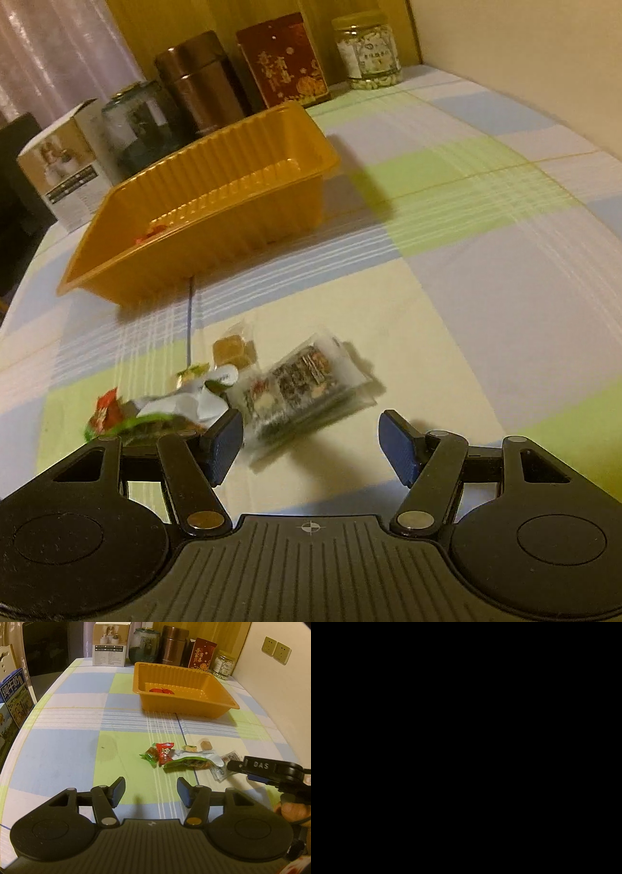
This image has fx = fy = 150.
The vector from the tray located at (x=223, y=707) to the table located at (x=64, y=742) has a length of 368 millimeters.
The vector from the spot at pixel (x=95, y=724) to the spot at pixel (x=135, y=643) has a length of 399 millimeters.
The vector from the spot at pixel (x=160, y=671) to the spot at pixel (x=127, y=837) has a length of 469 millimeters.
The vector from the spot at pixel (x=187, y=642) to the spot at pixel (x=145, y=683) has a length of 341 millimeters.
The camera's distance to the table located at (x=64, y=742) comes out to 246 millimeters.
